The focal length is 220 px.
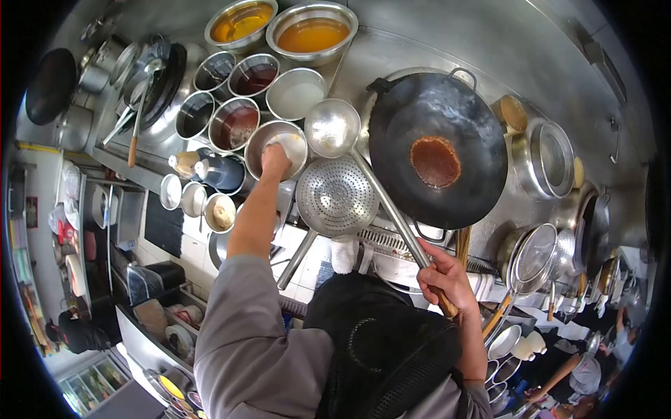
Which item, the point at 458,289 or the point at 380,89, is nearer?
the point at 458,289

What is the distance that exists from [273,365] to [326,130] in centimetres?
47.7

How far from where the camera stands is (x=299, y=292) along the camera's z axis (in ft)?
4.833

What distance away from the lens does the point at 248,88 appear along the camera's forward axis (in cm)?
183.2

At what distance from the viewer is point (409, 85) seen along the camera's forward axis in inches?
20.32

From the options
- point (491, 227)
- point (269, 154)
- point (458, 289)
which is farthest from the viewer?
point (491, 227)

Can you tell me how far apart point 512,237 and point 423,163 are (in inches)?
18.06

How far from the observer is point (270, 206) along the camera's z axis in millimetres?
417

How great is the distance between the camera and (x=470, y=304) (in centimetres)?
30.3

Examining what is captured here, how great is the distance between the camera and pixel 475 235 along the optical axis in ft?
2.249

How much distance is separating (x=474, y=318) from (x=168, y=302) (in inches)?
75.51

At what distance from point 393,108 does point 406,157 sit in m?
0.149

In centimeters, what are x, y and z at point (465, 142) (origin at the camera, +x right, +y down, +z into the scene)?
(42.3, -21.1, 58.1)

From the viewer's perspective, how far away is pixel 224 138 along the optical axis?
60.4 centimetres

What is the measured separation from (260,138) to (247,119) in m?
0.094

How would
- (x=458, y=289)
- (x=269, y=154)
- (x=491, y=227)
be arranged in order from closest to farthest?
(x=458, y=289)
(x=269, y=154)
(x=491, y=227)

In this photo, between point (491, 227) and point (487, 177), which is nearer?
point (487, 177)

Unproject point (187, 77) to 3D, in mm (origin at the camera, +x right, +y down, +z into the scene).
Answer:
(-623, -551, 619)

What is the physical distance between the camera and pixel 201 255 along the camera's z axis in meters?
1.587

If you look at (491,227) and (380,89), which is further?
(491,227)

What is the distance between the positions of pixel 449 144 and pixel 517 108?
372 millimetres

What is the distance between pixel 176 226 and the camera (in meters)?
1.490

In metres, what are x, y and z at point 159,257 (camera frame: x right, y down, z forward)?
(-1.634, 0.461, 1.468)
